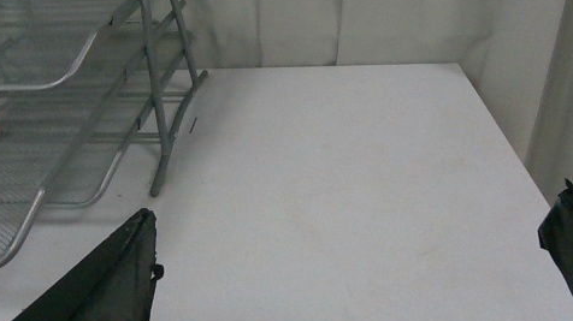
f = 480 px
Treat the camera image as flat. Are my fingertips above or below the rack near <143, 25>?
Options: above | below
below

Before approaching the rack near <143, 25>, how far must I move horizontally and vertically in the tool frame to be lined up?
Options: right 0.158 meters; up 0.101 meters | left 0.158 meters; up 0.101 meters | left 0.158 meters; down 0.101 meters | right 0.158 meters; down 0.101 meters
left 0.158 meters; down 0.101 meters

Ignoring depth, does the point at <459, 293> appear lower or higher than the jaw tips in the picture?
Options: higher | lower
lower

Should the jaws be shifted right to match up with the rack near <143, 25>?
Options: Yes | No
No

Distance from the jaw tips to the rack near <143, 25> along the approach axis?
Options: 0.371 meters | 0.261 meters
0.371 meters

